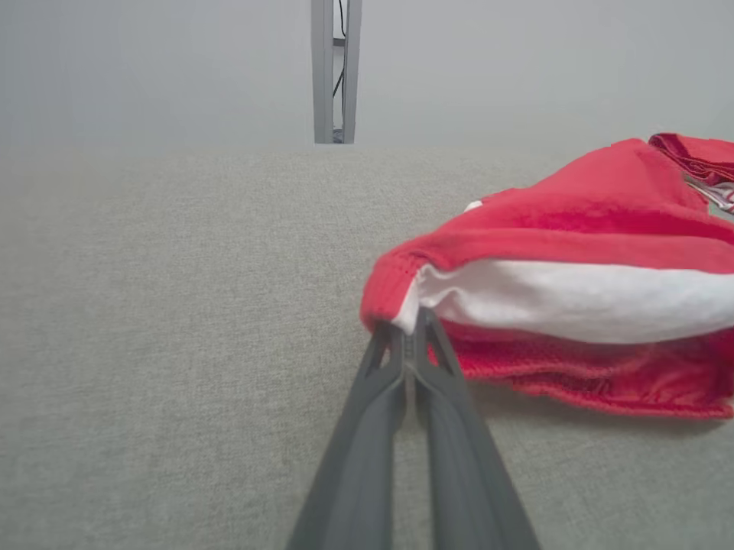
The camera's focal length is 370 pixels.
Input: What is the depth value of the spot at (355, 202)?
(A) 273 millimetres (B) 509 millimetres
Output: (A)
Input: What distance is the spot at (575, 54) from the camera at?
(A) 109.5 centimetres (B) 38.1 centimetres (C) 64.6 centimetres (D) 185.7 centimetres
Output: (C)
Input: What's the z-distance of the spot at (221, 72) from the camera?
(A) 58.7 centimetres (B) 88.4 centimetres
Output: (A)
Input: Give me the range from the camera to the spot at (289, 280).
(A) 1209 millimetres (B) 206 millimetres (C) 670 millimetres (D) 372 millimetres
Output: (B)
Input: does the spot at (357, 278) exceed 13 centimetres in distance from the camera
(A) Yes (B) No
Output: (A)
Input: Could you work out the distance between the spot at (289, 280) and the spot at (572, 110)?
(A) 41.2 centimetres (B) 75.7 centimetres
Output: (B)
